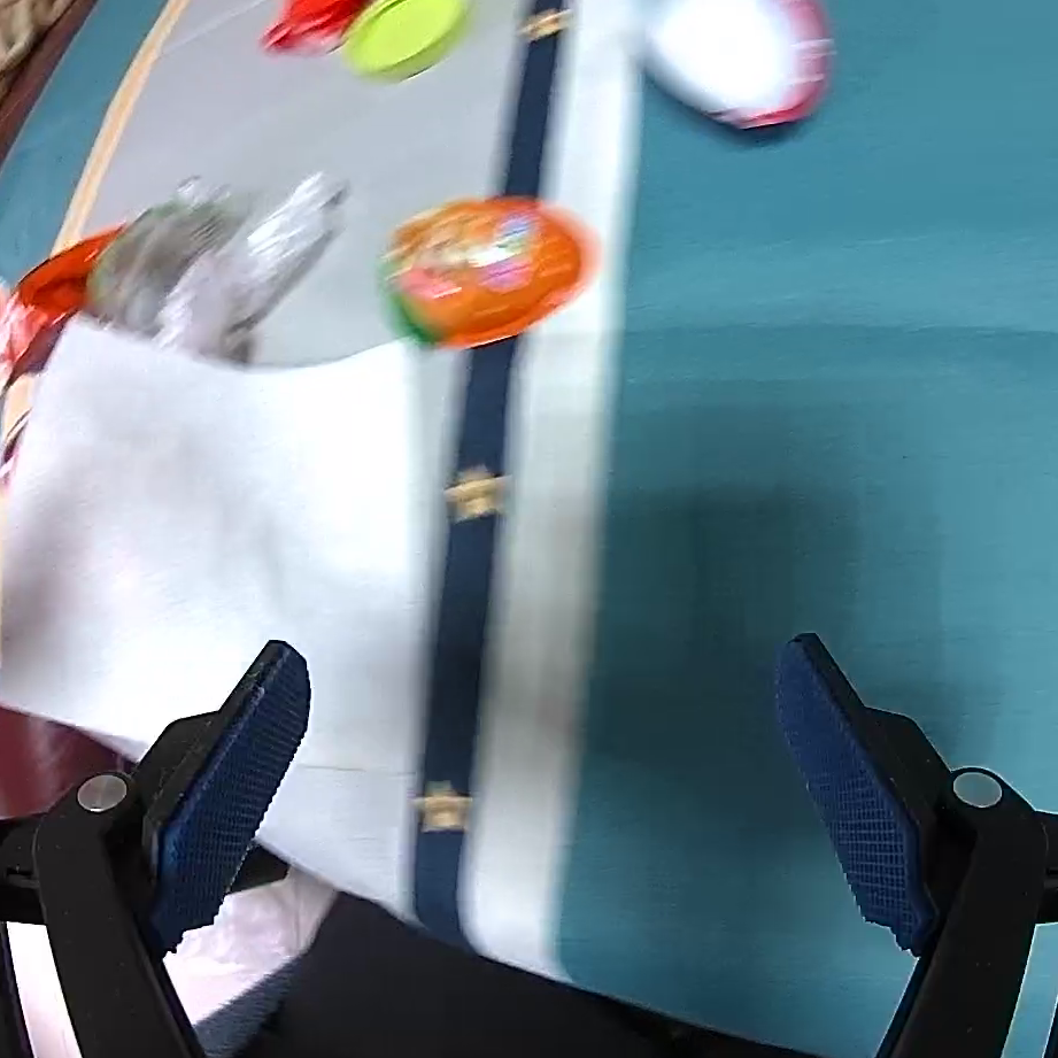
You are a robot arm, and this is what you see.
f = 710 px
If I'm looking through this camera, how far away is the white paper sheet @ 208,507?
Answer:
20.2 centimeters
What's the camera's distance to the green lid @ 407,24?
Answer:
25.9 centimeters
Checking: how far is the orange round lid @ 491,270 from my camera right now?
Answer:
19.2 centimeters
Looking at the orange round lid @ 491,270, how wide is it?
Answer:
6.2 centimeters
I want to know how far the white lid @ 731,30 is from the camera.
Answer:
17.4 centimeters
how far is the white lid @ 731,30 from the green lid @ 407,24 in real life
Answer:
15.5 centimeters
